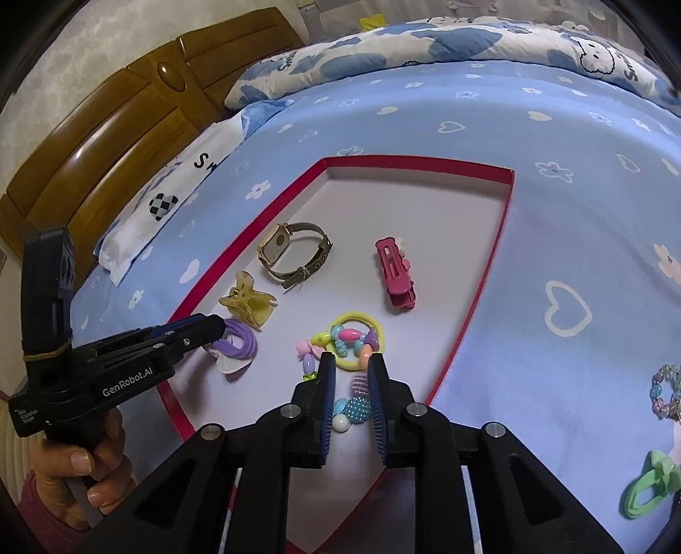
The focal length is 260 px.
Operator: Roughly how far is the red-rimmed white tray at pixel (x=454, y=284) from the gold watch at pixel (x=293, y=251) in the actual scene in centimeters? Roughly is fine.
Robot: 14
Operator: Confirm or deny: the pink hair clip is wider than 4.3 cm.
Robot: no
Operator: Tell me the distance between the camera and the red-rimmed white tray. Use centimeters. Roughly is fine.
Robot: 16
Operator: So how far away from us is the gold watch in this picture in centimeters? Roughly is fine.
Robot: 23
